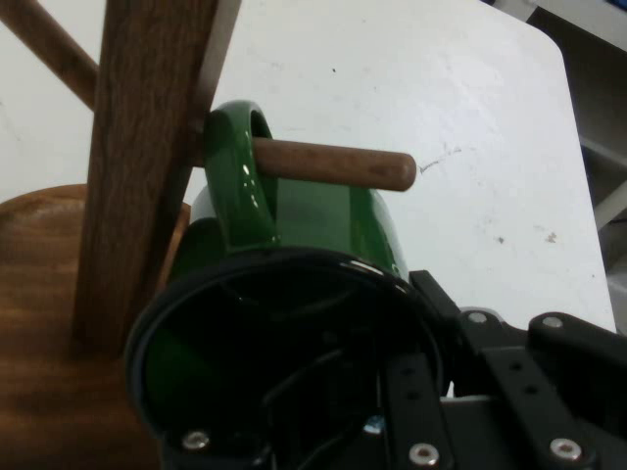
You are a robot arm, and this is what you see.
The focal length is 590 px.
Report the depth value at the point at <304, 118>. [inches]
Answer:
15.7 in
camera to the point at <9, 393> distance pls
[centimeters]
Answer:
22.7 cm
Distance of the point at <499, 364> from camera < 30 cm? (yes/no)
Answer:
yes
